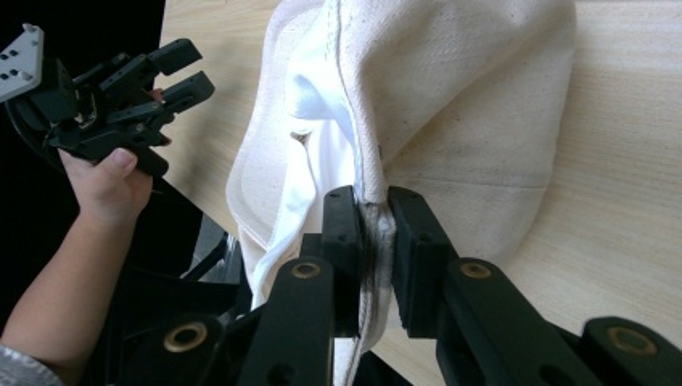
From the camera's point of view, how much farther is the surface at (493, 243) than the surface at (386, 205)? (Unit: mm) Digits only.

60

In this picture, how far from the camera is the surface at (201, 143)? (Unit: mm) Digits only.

403

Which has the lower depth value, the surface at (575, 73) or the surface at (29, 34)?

surface at (575, 73)

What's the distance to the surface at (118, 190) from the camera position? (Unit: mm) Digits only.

317

